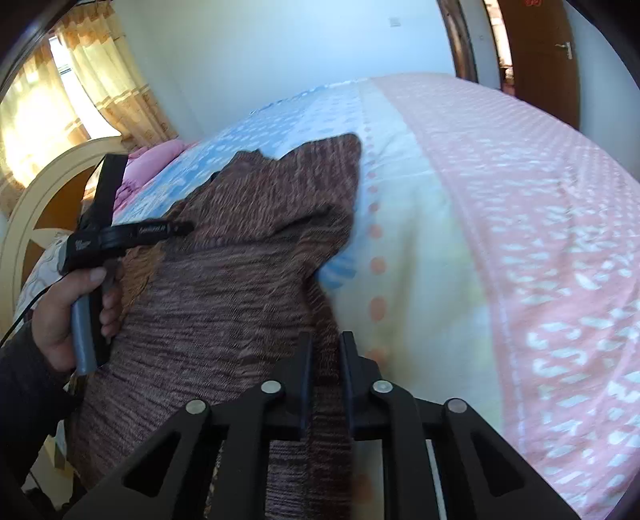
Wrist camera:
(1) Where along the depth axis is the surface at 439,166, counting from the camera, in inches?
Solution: 8.3
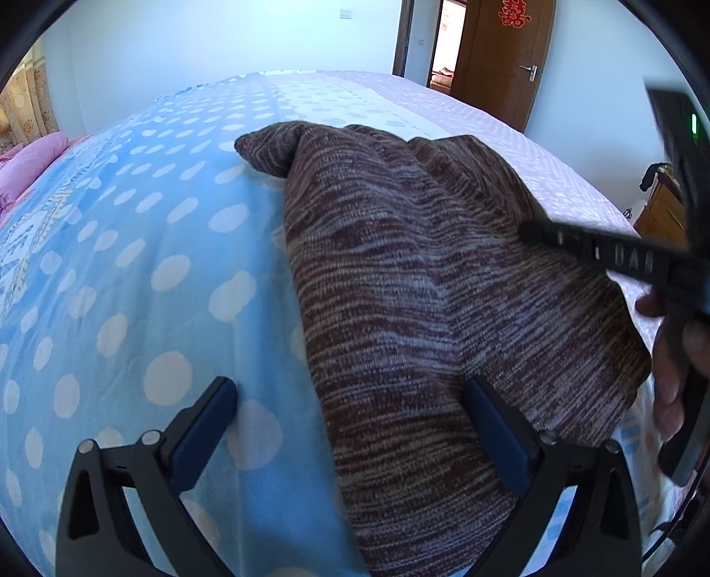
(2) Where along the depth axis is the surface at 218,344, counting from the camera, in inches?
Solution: 4.5
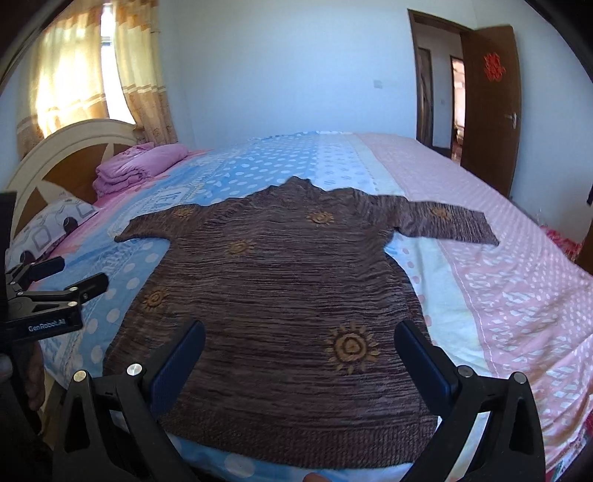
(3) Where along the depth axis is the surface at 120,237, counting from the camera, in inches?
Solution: 18.1
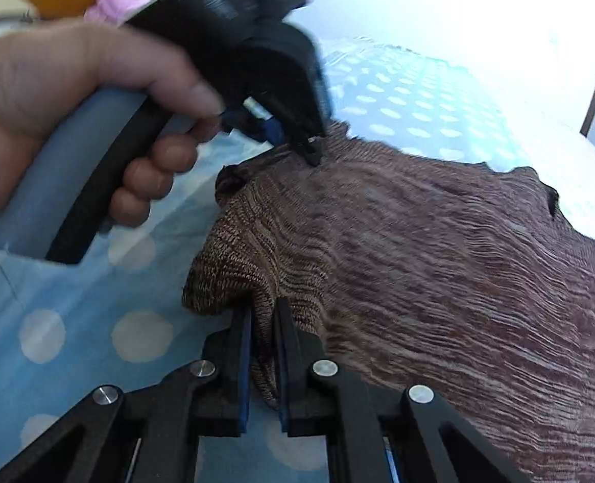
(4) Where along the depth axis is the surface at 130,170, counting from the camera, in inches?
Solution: 4.1
